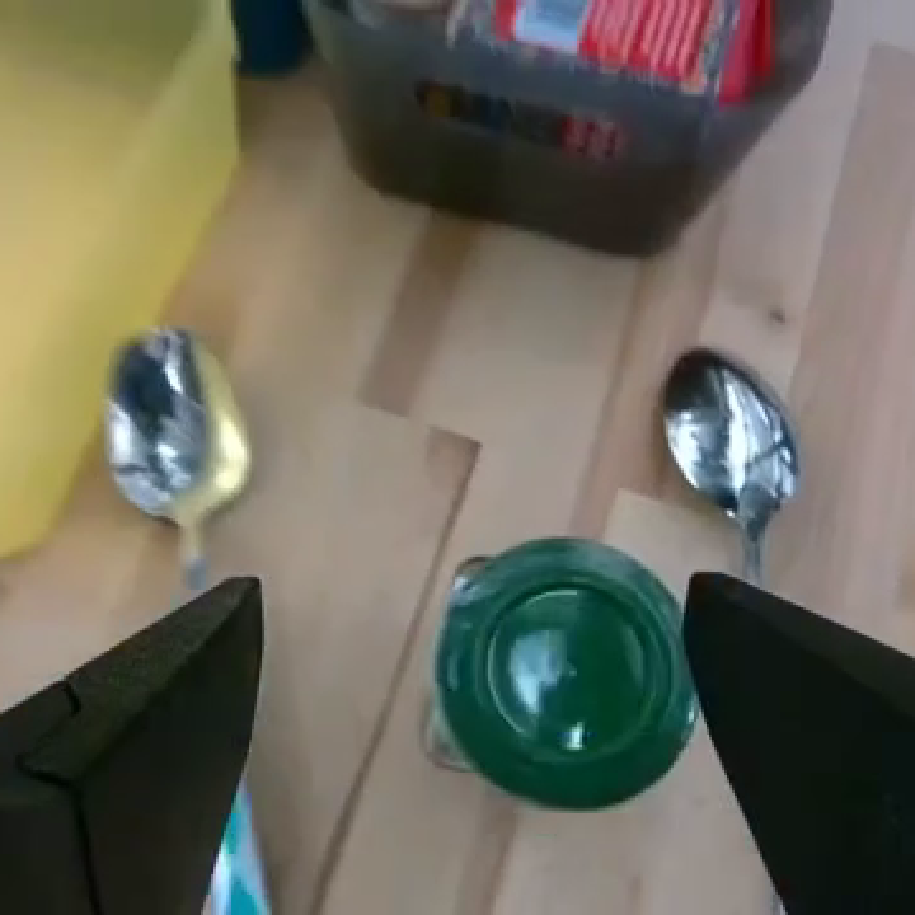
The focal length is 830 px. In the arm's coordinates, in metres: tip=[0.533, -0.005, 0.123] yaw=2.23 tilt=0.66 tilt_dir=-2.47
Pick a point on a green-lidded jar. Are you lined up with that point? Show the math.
Green-lidded jar: pixel (565, 710)
Going straight down, the gripper lands at: (465, 632)
Offset right in the image ≈ 0.016 m
Offset up in the image ≈ -0.012 m
Image right, in the arm's axes = (cos(yaw), sin(yaw)) = (cos(2.23), sin(2.23)) = (-0.612, 0.790)
Image up, in the arm's axes = (-sin(yaw), cos(yaw)) = (-0.790, -0.612)
Move = offset right · image right + offset up · image up = 0.016 · (-0.612, 0.790) + (-0.012) · (-0.790, -0.612) = (0.000, 0.020) m
Target = tip + move = (0.533, -0.005) + (0.000, 0.020) = (0.533, 0.015) m
Length of the move = √(0.000² + 0.020²) = 0.02000 m
Lined up (within 0.02 m)? 0.02000 ≥ 0.02, so no
